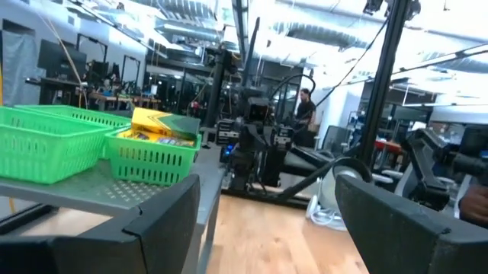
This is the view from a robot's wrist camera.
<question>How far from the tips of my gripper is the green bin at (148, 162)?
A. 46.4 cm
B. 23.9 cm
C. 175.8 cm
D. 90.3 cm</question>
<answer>B.</answer>
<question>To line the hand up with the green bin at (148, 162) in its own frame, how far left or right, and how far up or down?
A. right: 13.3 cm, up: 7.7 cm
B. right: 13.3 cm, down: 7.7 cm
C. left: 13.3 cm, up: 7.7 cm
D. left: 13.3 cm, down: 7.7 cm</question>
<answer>D.</answer>
